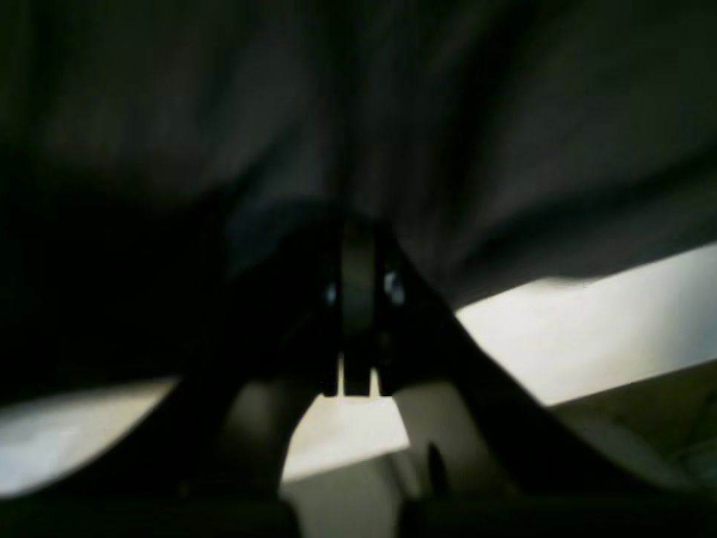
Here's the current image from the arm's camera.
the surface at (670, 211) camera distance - 15.0cm.
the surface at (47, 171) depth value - 9.9cm.
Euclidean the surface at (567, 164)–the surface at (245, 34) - 10.4cm.
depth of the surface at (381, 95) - 10.9cm.
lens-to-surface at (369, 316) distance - 9.8cm.
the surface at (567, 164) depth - 13.2cm.
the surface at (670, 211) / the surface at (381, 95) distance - 11.8cm.
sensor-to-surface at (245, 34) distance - 9.5cm.
